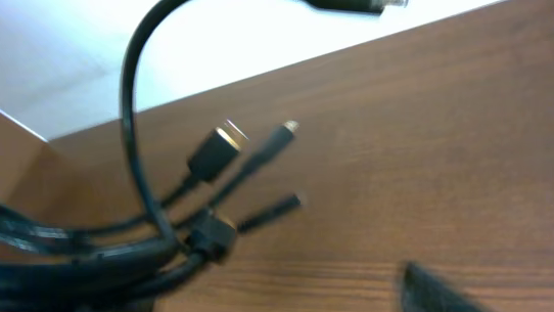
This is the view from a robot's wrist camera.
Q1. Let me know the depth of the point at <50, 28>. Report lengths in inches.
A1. Estimated at 25.8 in.

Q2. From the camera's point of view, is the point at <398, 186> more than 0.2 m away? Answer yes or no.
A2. yes

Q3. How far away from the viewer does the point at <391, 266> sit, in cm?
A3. 33.3 cm from the camera.

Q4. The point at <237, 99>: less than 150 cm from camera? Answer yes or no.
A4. yes

